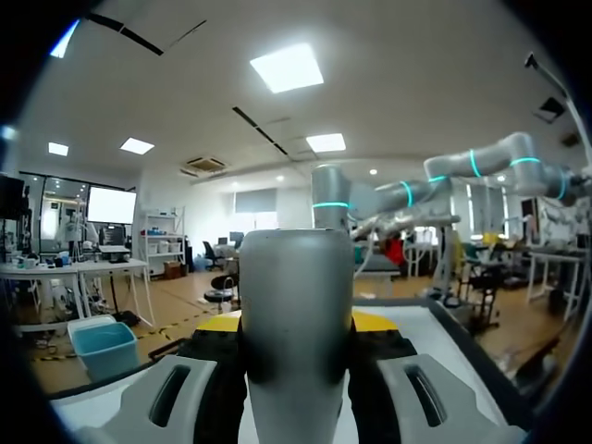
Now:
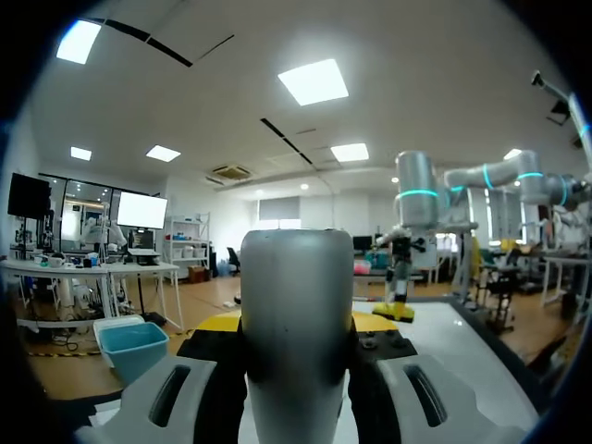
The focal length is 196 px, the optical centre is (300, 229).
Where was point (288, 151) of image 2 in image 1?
[262, 141]
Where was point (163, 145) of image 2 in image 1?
[136, 138]
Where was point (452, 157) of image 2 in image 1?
[433, 150]
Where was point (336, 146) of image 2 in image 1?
[311, 136]
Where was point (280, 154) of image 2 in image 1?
[255, 144]
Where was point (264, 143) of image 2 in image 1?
[237, 134]
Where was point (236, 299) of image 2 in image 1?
[206, 295]
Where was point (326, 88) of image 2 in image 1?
[300, 74]
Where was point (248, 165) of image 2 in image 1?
[222, 156]
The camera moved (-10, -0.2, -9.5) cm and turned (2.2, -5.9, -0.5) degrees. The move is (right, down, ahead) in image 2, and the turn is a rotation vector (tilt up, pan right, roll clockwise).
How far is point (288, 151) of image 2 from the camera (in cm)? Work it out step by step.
Match in image 1: (262, 141)
Lens distortion: too large to triangulate
Estimated depth: about 335.1 cm
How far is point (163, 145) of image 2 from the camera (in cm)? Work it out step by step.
Match in image 1: (136, 138)
Lens distortion: too large to triangulate
Estimated depth: about 260.0 cm
